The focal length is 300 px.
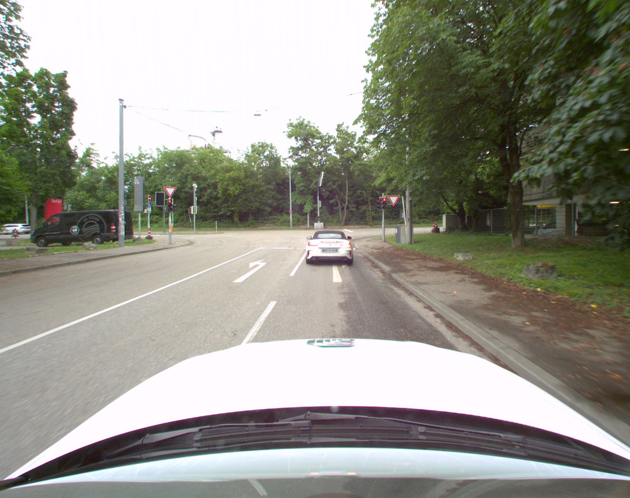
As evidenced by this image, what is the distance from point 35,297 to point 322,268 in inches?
287

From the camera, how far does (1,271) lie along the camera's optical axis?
9700 millimetres

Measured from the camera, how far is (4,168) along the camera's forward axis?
15.4 meters

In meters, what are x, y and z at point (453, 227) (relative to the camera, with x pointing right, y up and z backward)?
(12.03, 1.82, -25.07)

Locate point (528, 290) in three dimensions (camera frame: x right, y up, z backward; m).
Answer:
(4.20, -0.80, -5.70)

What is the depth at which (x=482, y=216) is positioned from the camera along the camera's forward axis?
81.2 ft

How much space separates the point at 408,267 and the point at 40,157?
91.7 feet

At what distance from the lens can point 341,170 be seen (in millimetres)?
46698

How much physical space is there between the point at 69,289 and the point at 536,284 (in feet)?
34.9

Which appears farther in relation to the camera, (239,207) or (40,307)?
(239,207)

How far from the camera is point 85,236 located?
767 inches

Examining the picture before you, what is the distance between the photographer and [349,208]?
164 feet

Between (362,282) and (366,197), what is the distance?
131ft

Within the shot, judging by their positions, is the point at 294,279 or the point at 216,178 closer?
the point at 294,279

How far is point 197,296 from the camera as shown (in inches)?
259

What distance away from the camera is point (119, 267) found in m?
11.2

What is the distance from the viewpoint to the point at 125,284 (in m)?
7.92

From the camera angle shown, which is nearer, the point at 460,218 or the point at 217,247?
the point at 217,247

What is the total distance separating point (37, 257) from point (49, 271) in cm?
381

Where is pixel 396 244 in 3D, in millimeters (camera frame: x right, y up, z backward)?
(5052, 288, -18012)

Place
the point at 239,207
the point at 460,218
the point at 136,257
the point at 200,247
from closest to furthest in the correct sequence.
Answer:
1. the point at 136,257
2. the point at 200,247
3. the point at 460,218
4. the point at 239,207

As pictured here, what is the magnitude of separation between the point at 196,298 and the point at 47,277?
621cm

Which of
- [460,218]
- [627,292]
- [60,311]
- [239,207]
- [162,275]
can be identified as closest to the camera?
[627,292]
